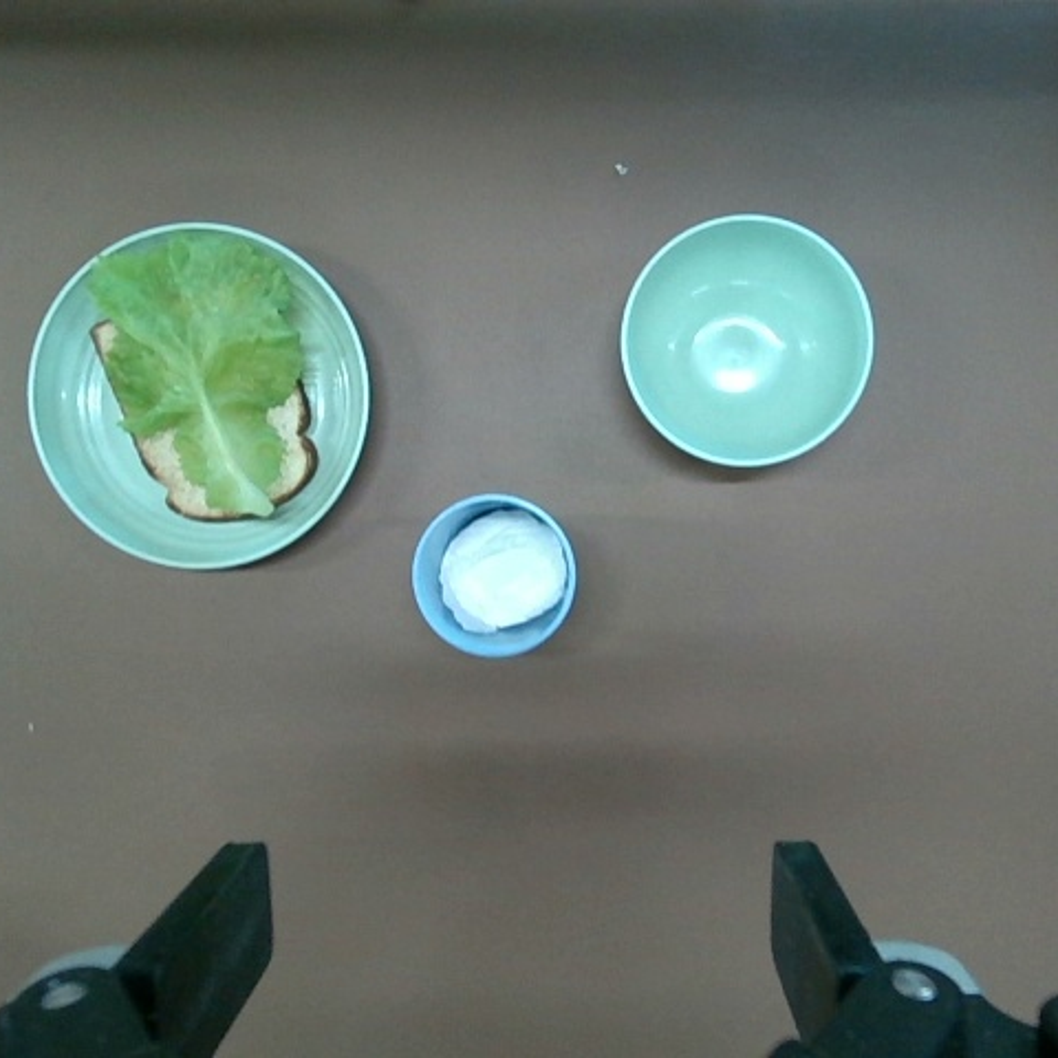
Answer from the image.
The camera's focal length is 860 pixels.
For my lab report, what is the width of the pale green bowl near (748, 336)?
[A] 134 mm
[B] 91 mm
[A] 134 mm

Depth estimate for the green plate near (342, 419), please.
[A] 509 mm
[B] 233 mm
[A] 509 mm

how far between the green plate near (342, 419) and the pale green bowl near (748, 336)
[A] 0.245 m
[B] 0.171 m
[A] 0.245 m

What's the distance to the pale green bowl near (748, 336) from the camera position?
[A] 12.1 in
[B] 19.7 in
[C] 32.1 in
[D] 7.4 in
[B] 19.7 in

